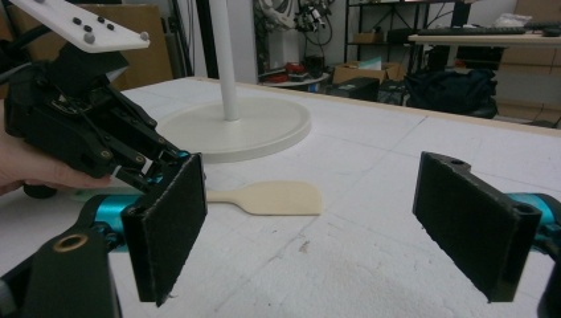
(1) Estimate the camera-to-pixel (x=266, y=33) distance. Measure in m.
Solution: 3.3 meters.
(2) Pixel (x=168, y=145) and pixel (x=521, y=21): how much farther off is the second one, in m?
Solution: 1.2 meters.
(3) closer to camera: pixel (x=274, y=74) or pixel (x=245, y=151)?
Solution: Pixel (x=245, y=151).
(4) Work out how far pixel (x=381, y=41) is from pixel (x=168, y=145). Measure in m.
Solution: 3.2 meters.
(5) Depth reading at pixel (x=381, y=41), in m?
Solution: 2.9 meters.
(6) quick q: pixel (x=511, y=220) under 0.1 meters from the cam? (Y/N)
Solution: Y.
